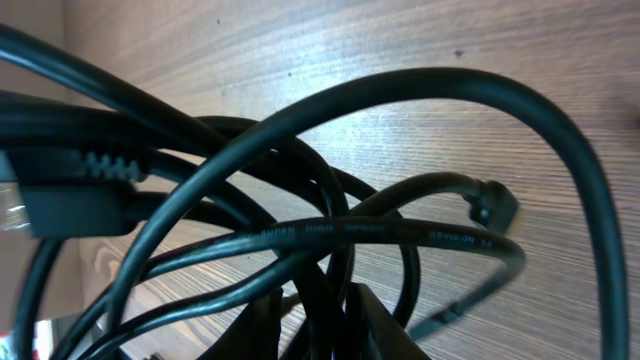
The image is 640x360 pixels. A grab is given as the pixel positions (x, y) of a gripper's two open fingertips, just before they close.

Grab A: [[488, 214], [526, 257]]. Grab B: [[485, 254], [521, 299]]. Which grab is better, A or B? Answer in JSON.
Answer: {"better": "B", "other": "misses"}

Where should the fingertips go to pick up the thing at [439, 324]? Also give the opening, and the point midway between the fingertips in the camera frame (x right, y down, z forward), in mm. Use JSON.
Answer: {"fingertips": [[467, 244], [531, 319]], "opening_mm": 58, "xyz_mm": [121, 67, 215]}

